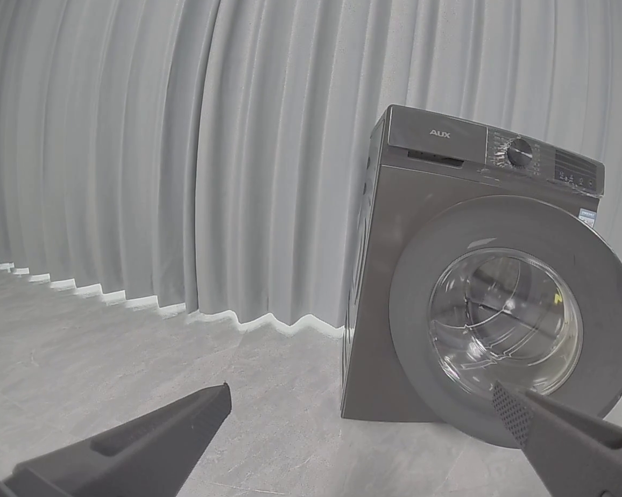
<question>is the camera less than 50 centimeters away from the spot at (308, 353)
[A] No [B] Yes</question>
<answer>A</answer>
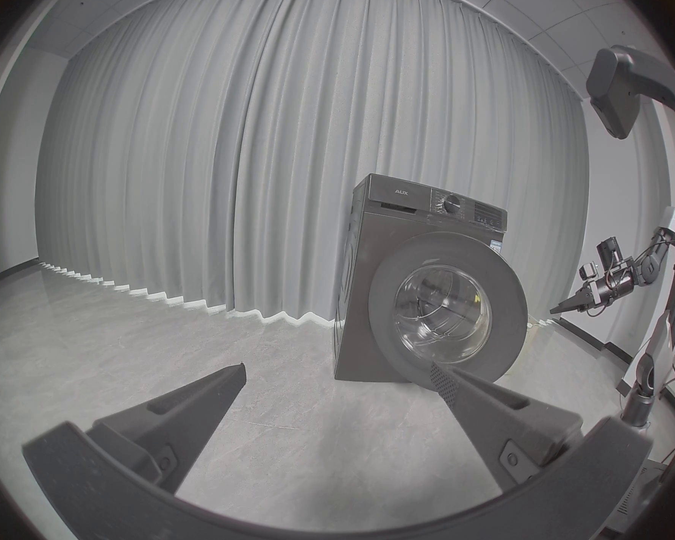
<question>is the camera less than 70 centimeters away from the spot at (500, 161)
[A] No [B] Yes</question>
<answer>A</answer>
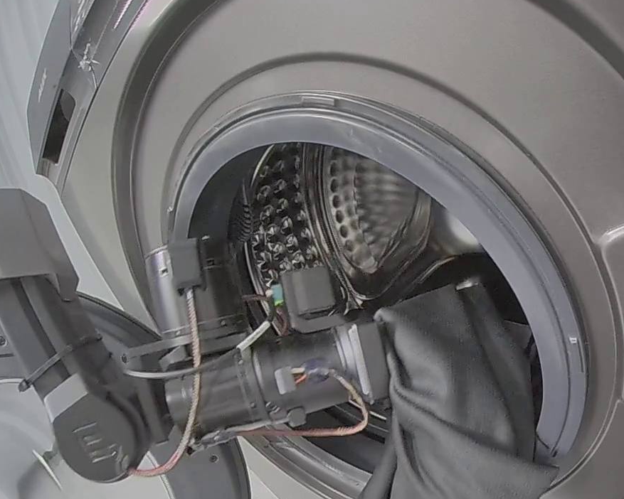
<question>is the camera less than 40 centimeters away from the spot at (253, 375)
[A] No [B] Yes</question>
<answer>B</answer>
